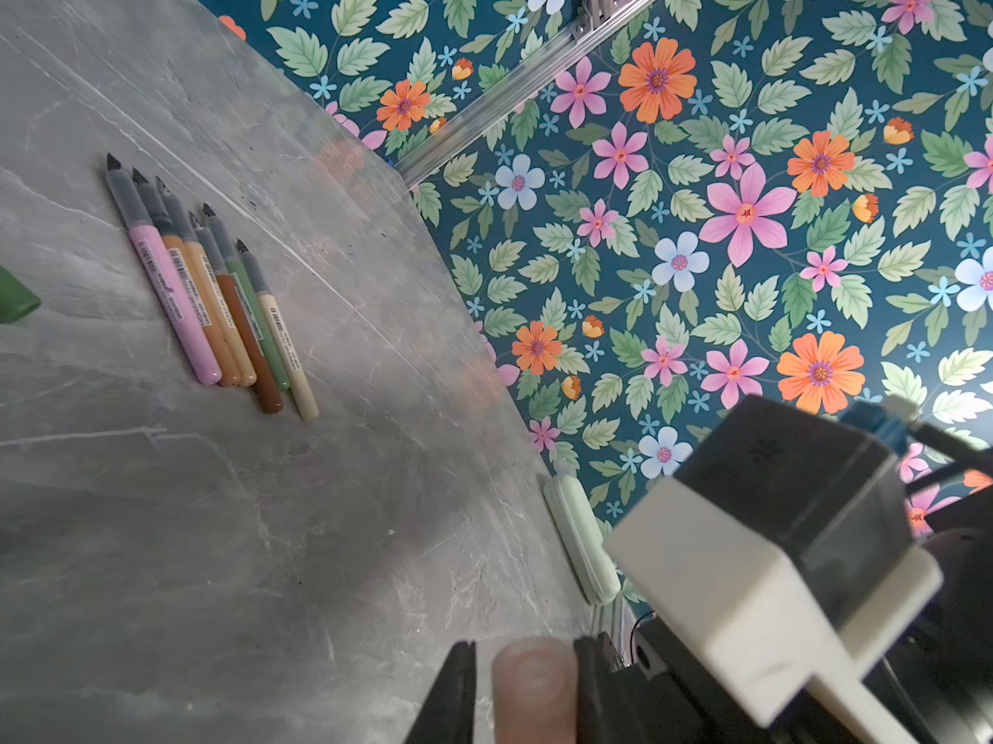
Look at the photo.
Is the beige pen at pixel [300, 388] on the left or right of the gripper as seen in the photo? left
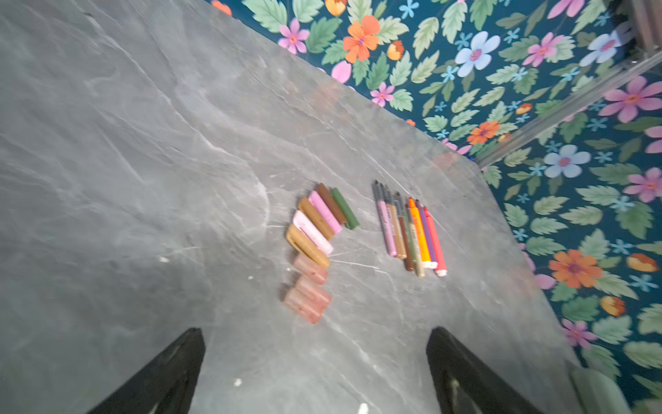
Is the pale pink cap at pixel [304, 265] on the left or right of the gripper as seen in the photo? left
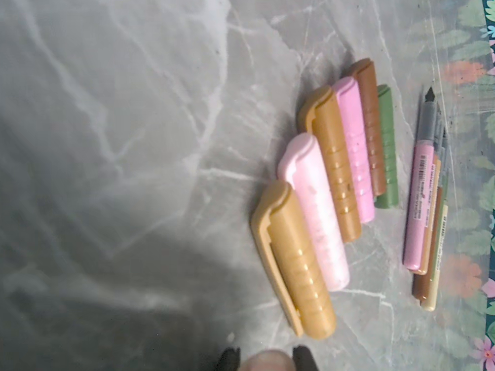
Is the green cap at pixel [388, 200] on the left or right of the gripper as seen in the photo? right
